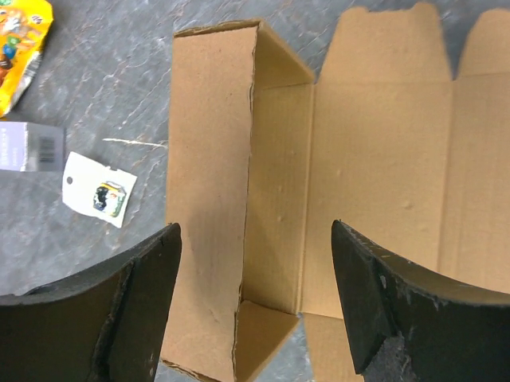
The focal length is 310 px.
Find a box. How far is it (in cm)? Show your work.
Position in the image: (30, 146)
Opposite edges: (32, 123), (32, 170)
Size in the image = 170 - 123 = 47 px
Actual size: about 4.1 cm
Depth = focal length * actual size / size in the image = 310 * 4.1 / 47 = 27.0 cm
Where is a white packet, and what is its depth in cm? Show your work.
Position in the image: (96, 190)
Opposite edges: (86, 215), (104, 166)
Size in the image = sqrt((104 - 86)^2 + (215 - 166)^2) = 52 px
Actual size: about 4.8 cm
Depth = focal length * actual size / size in the image = 310 * 4.8 / 52 = 28.6 cm
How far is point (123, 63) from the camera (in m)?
0.277
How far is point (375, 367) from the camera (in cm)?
9.4
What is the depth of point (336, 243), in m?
0.140
